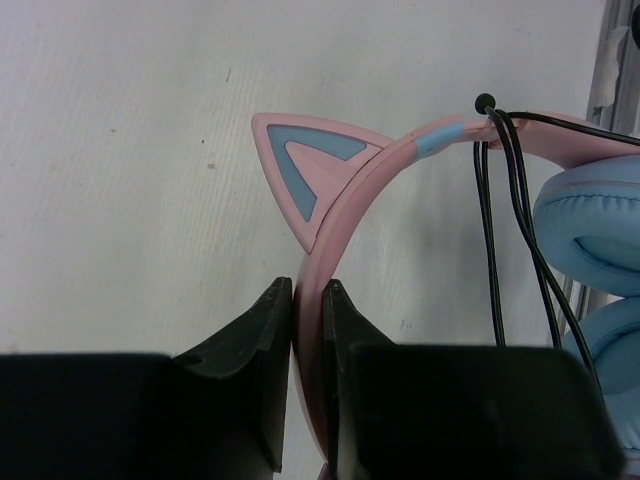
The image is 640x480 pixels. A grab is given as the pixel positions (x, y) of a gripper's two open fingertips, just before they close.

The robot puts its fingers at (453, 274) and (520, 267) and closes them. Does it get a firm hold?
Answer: Yes

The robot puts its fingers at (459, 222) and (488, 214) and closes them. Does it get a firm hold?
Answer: No

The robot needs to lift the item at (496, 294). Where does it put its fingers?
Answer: [[460, 289], [519, 275]]

